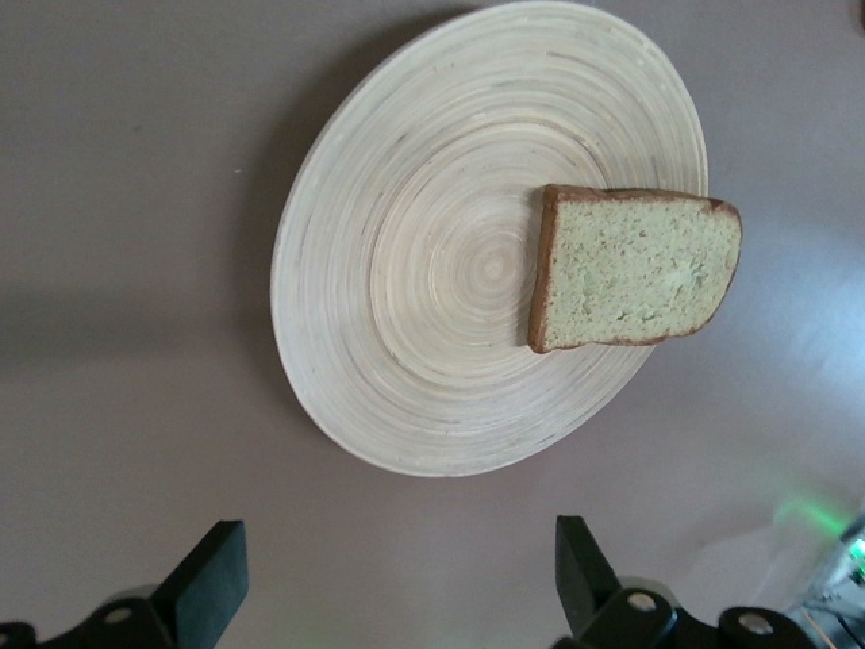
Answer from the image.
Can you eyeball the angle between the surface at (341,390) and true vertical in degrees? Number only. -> 64
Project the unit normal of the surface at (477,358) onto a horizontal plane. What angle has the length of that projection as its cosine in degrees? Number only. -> 84
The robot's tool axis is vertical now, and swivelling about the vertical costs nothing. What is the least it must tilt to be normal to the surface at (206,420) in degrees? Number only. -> 0
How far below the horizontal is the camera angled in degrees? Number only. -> 53
